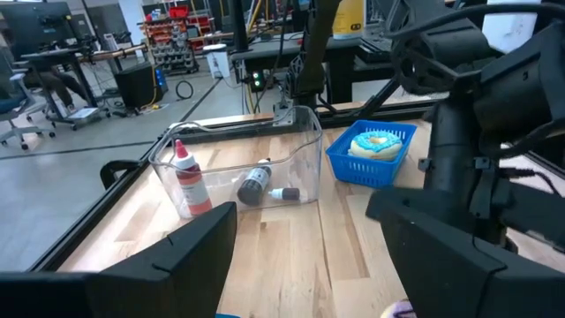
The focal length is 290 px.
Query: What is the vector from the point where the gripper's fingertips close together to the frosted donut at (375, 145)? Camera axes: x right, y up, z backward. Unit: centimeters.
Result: 13.3, 4.5, -34.3
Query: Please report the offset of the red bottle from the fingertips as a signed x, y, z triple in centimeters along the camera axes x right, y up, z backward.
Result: -14.5, -0.9, -30.2
